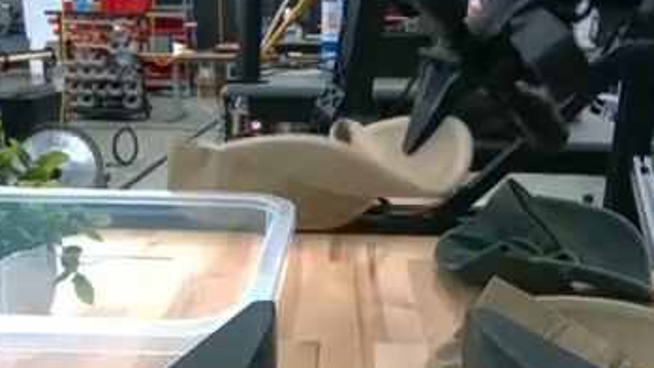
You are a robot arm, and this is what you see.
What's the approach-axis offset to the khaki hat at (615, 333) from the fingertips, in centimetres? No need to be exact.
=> 28cm.
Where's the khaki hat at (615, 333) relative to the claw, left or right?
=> Right.
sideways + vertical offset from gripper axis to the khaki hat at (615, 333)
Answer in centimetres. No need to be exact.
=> Right 19cm, then down 16cm.
